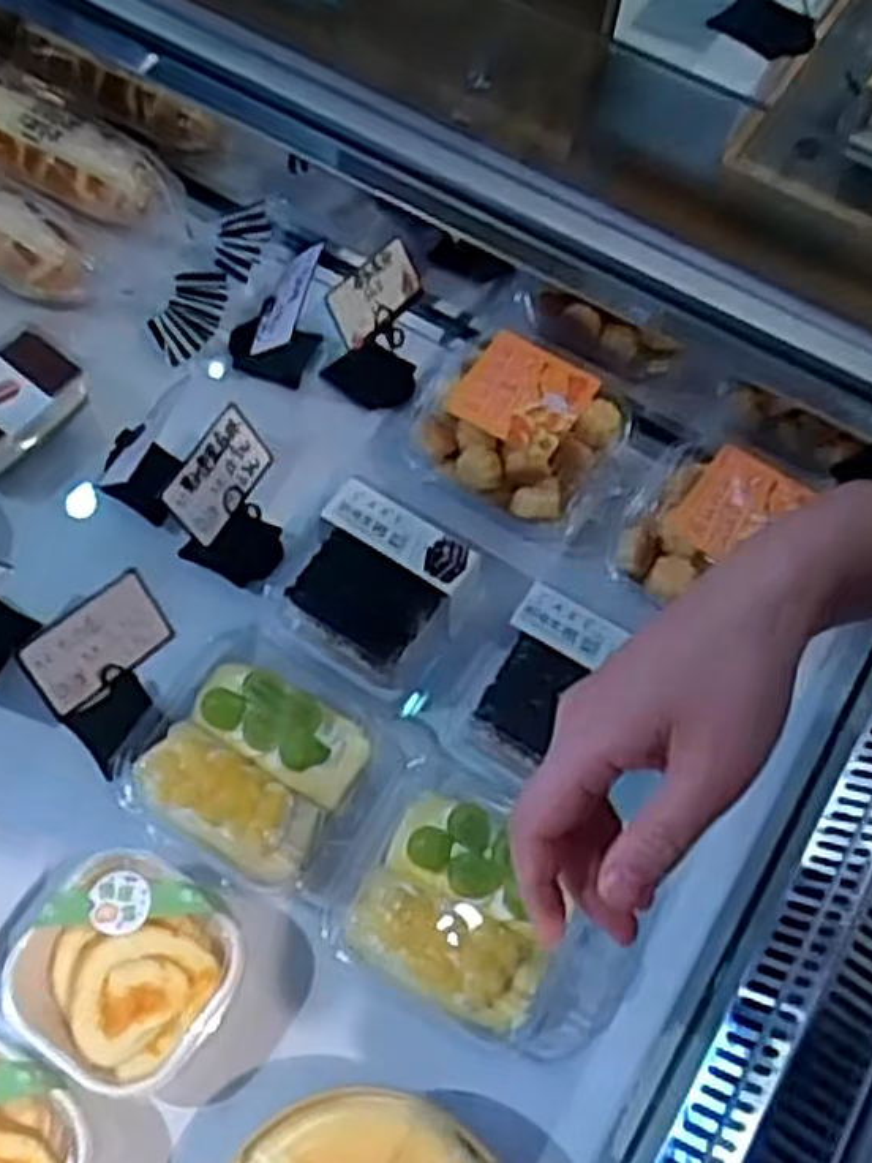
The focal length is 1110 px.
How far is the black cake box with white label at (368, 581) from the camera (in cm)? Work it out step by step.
Edges: (418, 514), (323, 655)
Physical size ≈ 11.0 cm
Size in the image = √((418 − 323)² + (655 − 514)²) = 170 px
Depth = focal length × physical size ÷ size in the image = 1110 × 11.0 ÷ 170 = 71.8 cm
